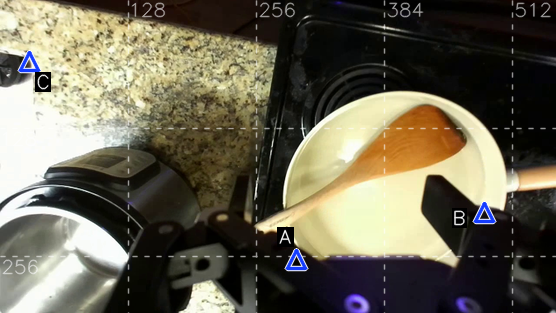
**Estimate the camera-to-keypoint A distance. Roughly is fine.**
3 in

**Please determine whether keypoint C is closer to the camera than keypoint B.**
No

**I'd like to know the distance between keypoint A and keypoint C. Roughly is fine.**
24 in

